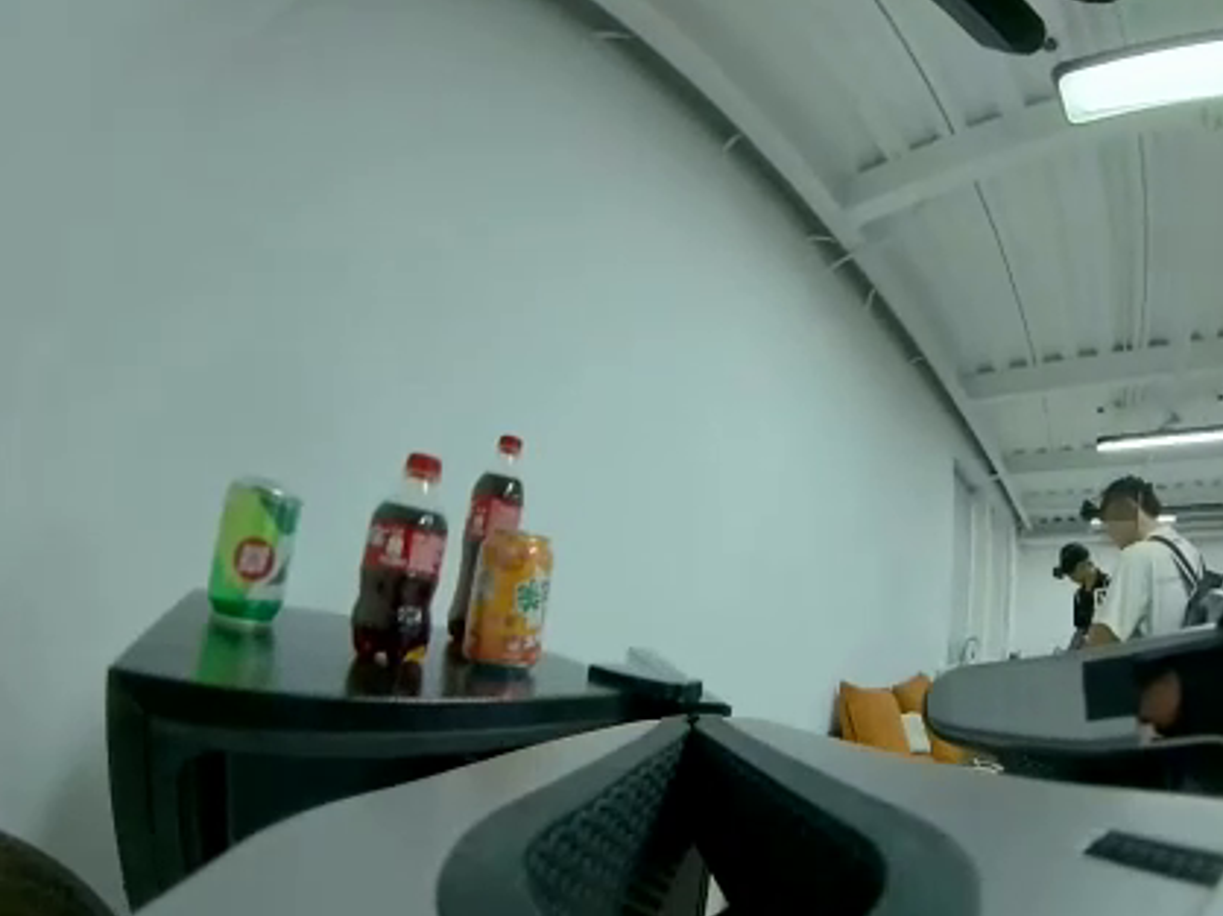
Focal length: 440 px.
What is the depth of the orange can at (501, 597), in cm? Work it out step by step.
Actual size ≈ 6.0 cm
Endpoints: (472, 594), (545, 603)
Size in pixels = √((545 - 472)² + (603 - 594)²) = 74 px
Distance from the camera = focal length × actual size / size in pixels = 440 × 6.0 / 74 = 35.7 cm
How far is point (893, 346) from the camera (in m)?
2.113
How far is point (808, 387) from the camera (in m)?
1.523
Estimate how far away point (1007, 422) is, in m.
2.902
